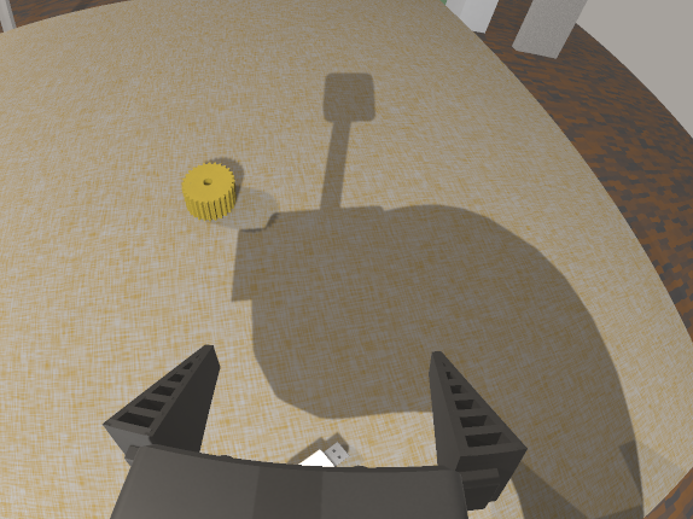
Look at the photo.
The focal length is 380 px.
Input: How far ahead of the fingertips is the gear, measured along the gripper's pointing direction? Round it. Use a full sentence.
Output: The forward distance from the fingertips along the gripper's pointing direction to the gear is 16 cm.
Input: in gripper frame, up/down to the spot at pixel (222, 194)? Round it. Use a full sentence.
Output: On the wrist cam picture, the spot at pixel (222, 194) is away from where the fingers aim, vertically, by 1 cm up.
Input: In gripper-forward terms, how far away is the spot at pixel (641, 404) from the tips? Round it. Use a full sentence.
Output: The approach depth from the fingertips to the spot at pixel (641, 404) is about 6 cm.
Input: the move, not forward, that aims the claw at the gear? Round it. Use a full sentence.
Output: The gripper is lined up with the gear once it moves 11 cm to the left and 1 cm up.
